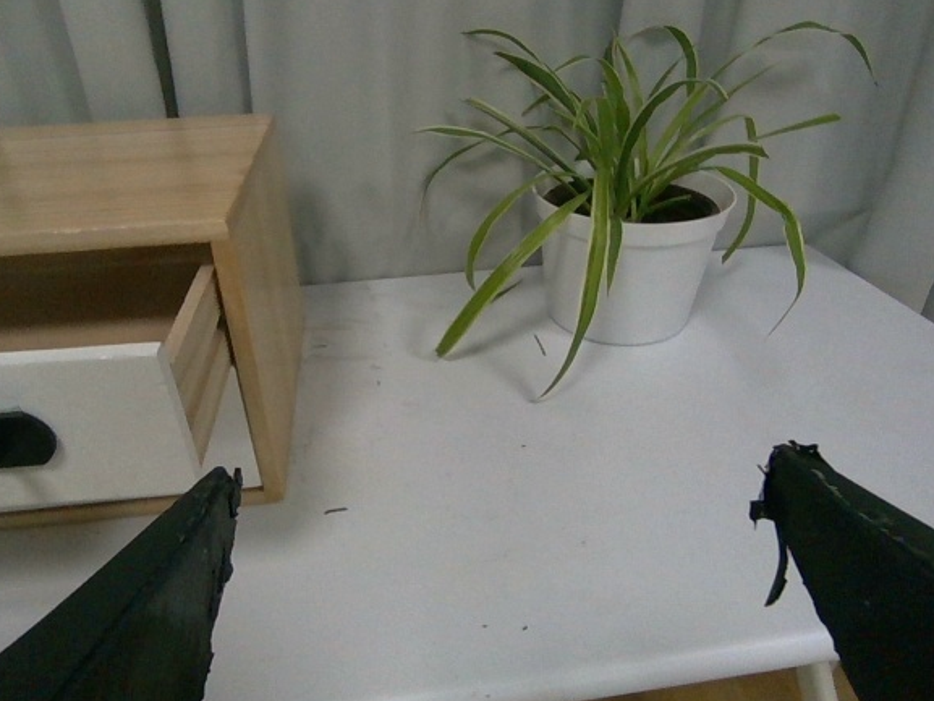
What's the remaining forward stroke to the drawer near column 63, row 415? No need to be exact.
14 centimetres
Which way should I jog the tool to line it up with the drawer near column 63, row 415, left or right?
left
